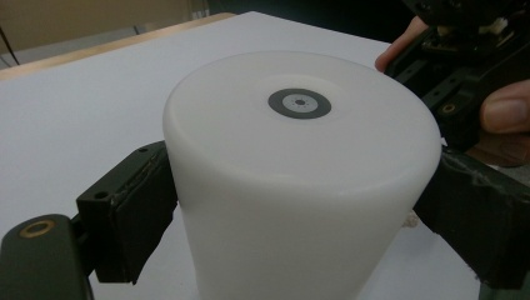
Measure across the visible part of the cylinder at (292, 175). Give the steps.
True span ≈ 6.3 cm
Opposite edges: (174, 175), (431, 175)
Apparent span = 431 − 174 = 257 px
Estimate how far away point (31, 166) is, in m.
0.225
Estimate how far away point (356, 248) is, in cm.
6.5
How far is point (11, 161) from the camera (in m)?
0.228
